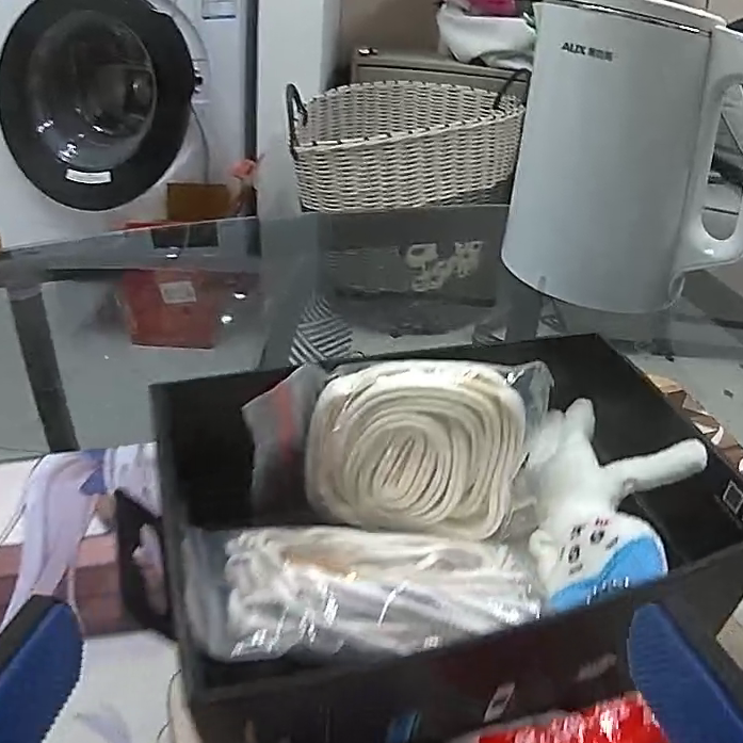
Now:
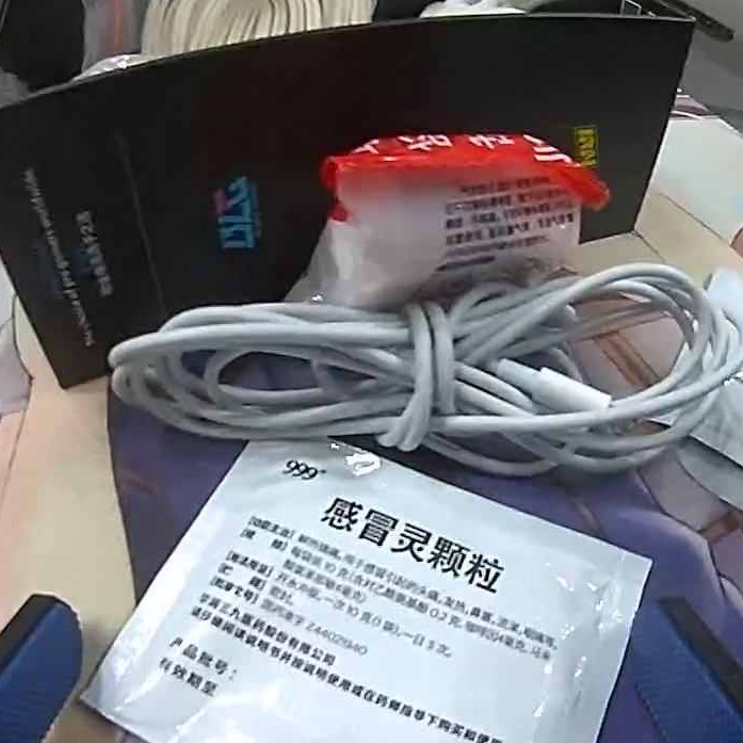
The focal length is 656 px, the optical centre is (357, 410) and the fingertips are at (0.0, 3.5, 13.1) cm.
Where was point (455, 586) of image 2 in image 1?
out of view
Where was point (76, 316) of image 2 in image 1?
out of view
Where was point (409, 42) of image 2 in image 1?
[559, 628]
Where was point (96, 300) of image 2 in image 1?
out of view
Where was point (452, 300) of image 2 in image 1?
out of view
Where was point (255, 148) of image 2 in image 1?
[426, 696]
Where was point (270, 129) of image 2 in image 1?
[447, 687]
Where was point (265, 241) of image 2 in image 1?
[417, 739]
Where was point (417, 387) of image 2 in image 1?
out of view
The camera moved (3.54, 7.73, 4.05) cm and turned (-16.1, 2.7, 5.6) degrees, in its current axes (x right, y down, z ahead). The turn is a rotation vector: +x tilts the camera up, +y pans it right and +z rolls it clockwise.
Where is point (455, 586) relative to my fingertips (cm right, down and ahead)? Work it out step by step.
Match in image 1: out of view, so can't triangulate
Estimated depth: about 11.6 cm
Right of the camera = (x - centre x) * depth / focal length = (455 - 357) * 11.6 / 656 = 1.7 cm
Down from the camera = (y - centre y) * depth / focal length = (586 - 410) * 11.6 / 656 = 3.1 cm
From the fingertips = (right, down, depth) - fingertips = (1.7, 3.1, 11.6) - (0.0, 3.5, 13.1) = (1.7, -0.4, -1.5) cm
Between the fingers? yes
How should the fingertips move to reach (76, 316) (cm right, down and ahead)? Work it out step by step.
Match in image 1: out of view, so can't triangulate
Estimated depth: about 13.3 cm
Right of the camera: about -6.1 cm
Down from the camera: about -2.1 cm
From the fingertips = (right, down, depth) - fingertips = (-6.1, -2.1, 13.3) - (0.0, 3.5, 13.1) = (-6.1, -5.6, 0.2) cm
Between the fingers? no
